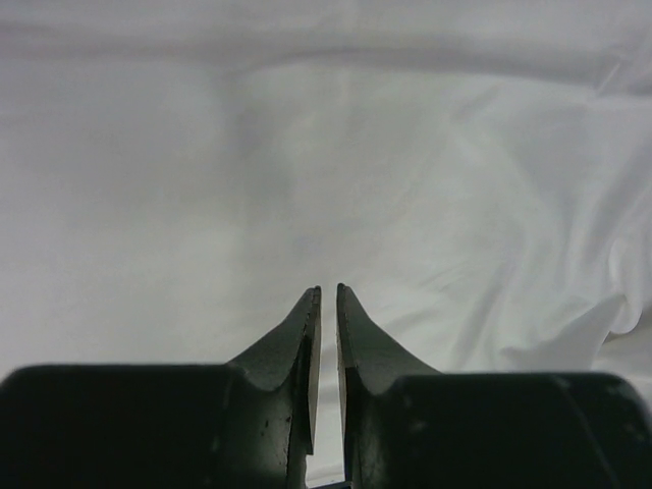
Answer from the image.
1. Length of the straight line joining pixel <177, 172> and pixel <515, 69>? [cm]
14 cm
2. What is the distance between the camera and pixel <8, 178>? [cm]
14 cm
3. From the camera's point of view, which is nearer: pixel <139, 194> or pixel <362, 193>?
Pixel <139, 194>
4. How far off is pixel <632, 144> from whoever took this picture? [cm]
20 cm
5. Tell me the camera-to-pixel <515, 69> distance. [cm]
16 cm
